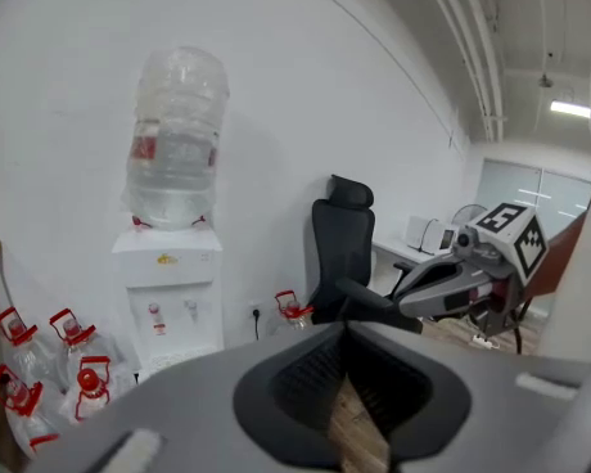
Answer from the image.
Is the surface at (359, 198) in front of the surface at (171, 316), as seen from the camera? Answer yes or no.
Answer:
No.
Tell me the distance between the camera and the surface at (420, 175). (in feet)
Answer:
5.3 ft.
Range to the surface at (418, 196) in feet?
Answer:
5.4 ft.
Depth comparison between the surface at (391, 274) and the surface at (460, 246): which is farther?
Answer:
The surface at (391, 274).
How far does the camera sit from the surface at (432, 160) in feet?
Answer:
5.5 ft.
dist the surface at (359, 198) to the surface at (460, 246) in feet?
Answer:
3.2 ft.
